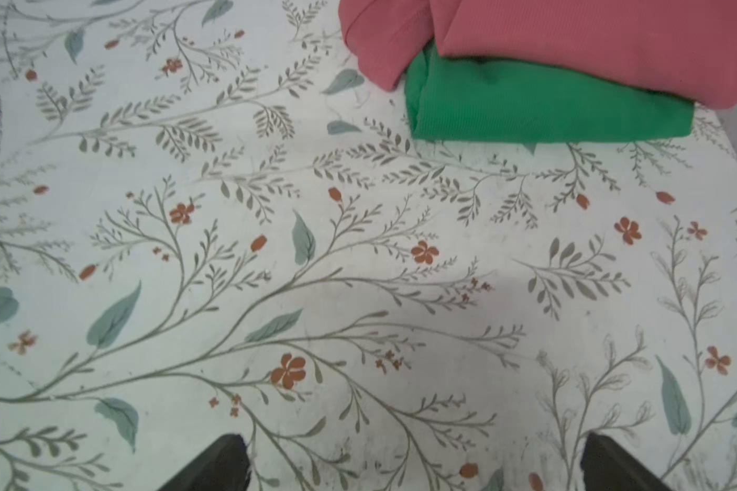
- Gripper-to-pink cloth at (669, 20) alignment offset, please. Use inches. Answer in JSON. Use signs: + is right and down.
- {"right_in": 5.4, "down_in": -4.3}
